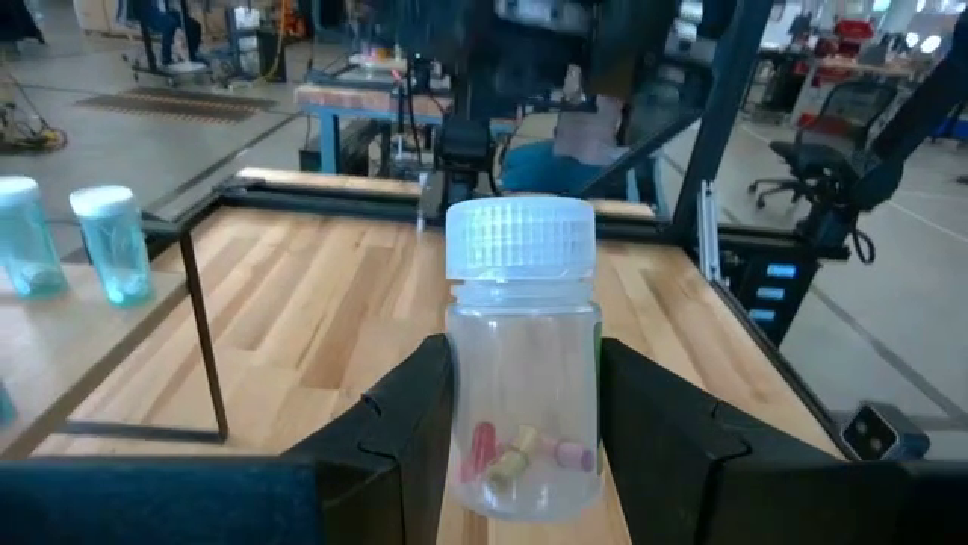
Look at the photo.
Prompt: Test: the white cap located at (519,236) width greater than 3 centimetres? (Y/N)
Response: N

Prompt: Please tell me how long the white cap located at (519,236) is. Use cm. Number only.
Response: 3.1

